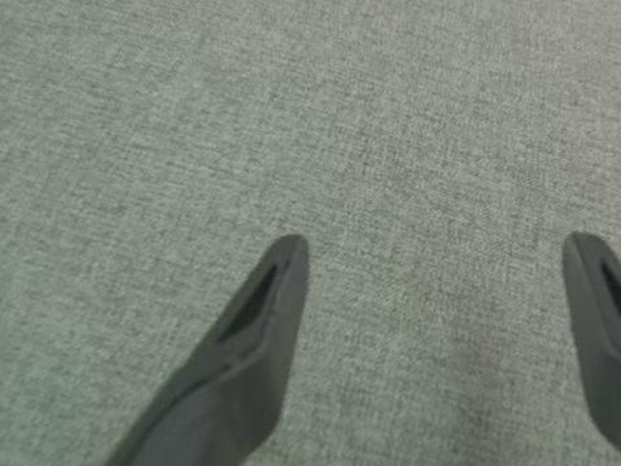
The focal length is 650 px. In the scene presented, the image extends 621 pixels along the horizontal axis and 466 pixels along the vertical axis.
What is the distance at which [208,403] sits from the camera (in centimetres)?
7.8

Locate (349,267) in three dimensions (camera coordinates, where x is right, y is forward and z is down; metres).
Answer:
(0.008, 0.140, 0.007)

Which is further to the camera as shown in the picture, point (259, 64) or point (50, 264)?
point (259, 64)

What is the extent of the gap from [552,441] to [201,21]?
13.7 cm

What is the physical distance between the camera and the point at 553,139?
161 millimetres

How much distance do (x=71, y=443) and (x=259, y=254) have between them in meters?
0.048

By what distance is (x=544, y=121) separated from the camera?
0.541 feet

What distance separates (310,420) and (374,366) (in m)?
0.016

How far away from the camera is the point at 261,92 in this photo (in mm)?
164

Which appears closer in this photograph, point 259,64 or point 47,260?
point 47,260

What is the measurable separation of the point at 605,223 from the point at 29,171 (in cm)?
13.2

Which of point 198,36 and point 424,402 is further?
point 198,36

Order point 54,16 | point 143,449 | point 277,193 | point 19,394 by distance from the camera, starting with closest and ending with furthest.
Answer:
point 143,449 < point 19,394 < point 277,193 < point 54,16

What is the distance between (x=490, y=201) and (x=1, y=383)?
0.348 feet

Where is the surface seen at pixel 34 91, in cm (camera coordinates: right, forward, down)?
(-6.4, 16.0, -3.4)

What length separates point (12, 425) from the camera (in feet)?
0.403

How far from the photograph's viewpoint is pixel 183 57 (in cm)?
16.9

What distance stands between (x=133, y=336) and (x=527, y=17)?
0.147 metres

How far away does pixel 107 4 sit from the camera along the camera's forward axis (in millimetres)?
178

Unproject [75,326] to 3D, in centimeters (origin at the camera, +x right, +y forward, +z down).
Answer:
(-4.4, 13.2, 1.8)

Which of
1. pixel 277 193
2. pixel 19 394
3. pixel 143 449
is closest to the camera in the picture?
pixel 143 449

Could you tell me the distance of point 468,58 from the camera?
0.581ft

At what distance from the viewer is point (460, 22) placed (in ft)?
0.612
